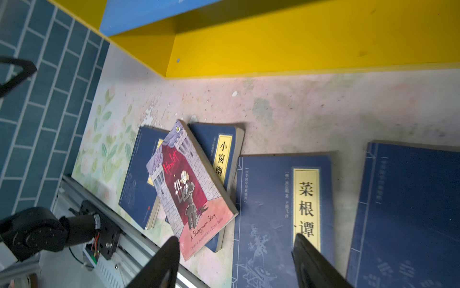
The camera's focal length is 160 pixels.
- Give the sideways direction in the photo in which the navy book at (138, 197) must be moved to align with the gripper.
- Right.
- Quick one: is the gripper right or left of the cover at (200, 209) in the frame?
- Right.
